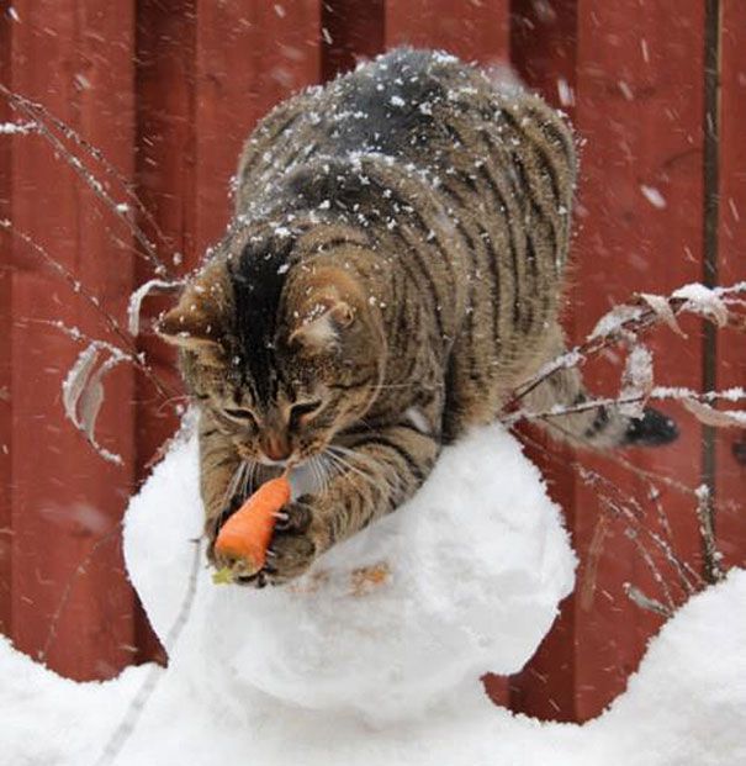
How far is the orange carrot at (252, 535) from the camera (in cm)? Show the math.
Opposite edges: (272, 479), (231, 582)
Physical span: about 8.8 cm
Apparent span = sqrt((272 - 231)^2 + (582 - 479)^2) = 111 px
Focal length: about 4320 px
Depth = focal length * physical span / apparent span = 4320 * 8.8 / 111 = 342.5 cm
